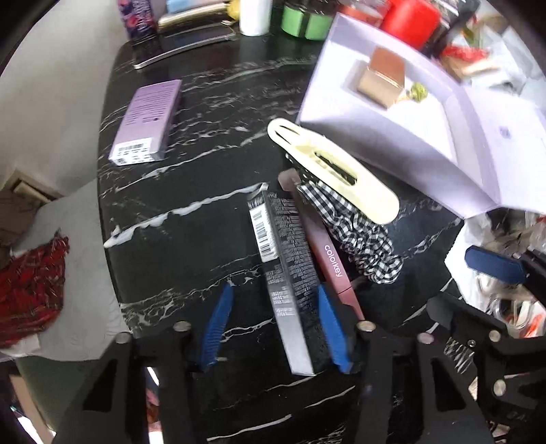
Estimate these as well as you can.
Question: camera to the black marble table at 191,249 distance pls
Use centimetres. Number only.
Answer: 13.6

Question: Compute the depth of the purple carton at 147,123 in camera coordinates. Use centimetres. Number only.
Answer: 13.5

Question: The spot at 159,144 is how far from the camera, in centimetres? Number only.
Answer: 13.5

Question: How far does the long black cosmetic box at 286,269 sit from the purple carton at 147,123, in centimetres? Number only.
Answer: 16.0

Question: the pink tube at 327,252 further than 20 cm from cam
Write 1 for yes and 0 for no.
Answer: 0

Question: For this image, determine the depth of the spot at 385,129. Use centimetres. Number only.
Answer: 12.1

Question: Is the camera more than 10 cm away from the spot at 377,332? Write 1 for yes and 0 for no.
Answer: 0

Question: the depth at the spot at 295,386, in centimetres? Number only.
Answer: 12.4

